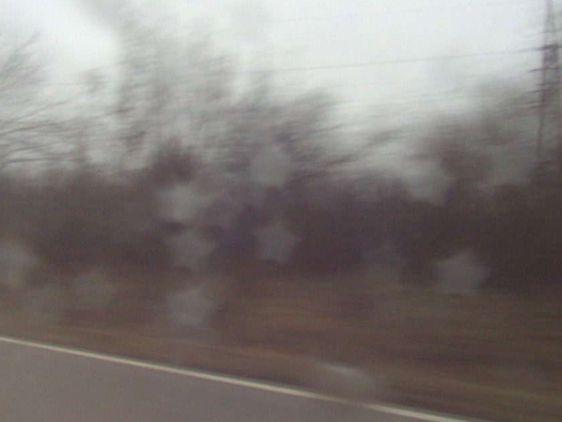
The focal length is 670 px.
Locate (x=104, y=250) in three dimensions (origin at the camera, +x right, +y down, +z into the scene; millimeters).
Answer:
(-3964, 845, 14670)

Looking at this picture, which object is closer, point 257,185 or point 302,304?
point 302,304

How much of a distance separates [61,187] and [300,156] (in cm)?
690

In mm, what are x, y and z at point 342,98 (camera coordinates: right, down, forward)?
(1425, -2571, 15988)

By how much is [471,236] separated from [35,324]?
8.14 metres

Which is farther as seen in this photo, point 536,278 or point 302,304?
point 302,304

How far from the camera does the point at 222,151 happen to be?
14.3 m

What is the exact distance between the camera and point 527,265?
935 centimetres

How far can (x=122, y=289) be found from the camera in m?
13.3

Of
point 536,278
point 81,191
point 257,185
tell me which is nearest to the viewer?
point 536,278

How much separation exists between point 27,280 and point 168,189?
448 centimetres

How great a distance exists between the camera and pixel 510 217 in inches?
394

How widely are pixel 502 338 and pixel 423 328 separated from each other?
1.07 meters

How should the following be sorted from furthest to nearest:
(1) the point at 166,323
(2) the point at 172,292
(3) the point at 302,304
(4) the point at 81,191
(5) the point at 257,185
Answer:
(4) the point at 81,191 → (5) the point at 257,185 → (2) the point at 172,292 → (1) the point at 166,323 → (3) the point at 302,304

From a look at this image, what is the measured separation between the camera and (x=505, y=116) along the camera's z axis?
10.00 metres

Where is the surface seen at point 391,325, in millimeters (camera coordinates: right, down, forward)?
(1527, 1540, 9390)

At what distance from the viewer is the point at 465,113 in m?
10.6

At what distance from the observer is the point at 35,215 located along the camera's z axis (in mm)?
16572

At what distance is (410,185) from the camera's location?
12.7 metres

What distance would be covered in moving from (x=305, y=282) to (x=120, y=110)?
8.23 m

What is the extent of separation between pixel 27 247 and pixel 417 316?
1209cm

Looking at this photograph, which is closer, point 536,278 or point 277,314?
point 536,278

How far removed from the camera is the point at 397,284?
10.1 metres
